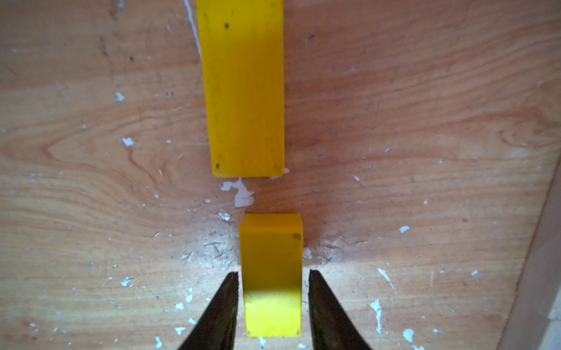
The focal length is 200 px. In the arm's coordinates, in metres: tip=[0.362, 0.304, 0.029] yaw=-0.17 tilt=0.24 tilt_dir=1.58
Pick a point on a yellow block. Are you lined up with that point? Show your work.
Yellow block: at (283, 309)
Spot straight below the gripper: (276, 282)
Error right in the picture ≈ 0.003 m
Error up in the picture ≈ -0.001 m
Picture right, in the arm's axes = (cos(yaw), sin(yaw)) = (cos(-0.17), sin(-0.17)) = (0.986, -0.169)
Picture up, in the arm's axes = (-sin(yaw), cos(yaw)) = (0.169, 0.986)
Move = error right × picture right + error up × picture up = 0.003 × (0.986, -0.169) + (-0.001) × (0.169, 0.986) = (0.003, -0.001) m
New position = tip + move = (0.362, 0.304) + (0.003, -0.001) = (0.365, 0.303) m
Distance to move = √(0.003² + (-0.001)²) = 0.003 m
Lined up (within 0.02 m)? 0.003 < 0.02, so yes
